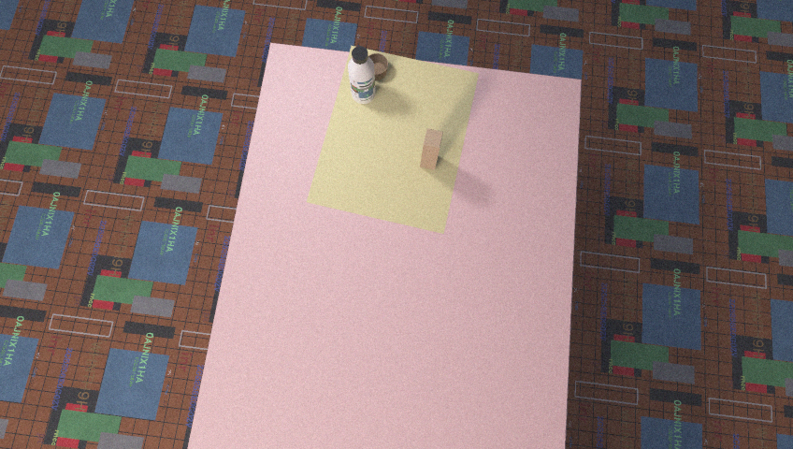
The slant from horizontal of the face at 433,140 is 1 deg.
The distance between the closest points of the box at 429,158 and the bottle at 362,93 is 0.155 m.
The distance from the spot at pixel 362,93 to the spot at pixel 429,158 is 0.194 m.
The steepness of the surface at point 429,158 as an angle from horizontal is 90 deg.
